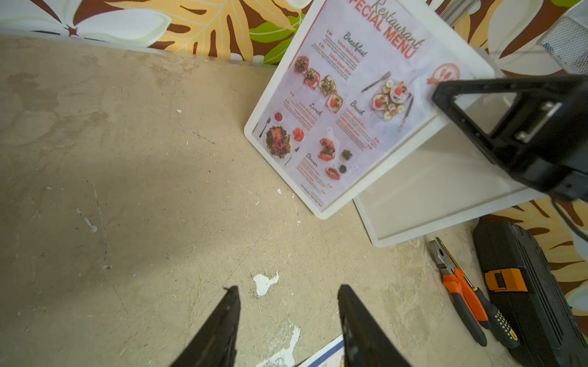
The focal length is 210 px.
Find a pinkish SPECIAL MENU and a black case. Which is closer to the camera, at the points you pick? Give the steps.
Pinkish SPECIAL MENU: at (350, 100), depth: about 22.0 cm
Black case: at (507, 246), depth: about 41.1 cm
Depths: 22.0 < 41.1
Answer: pinkish SPECIAL MENU
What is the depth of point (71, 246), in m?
0.173
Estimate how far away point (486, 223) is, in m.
0.462
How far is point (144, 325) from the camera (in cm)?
17.3
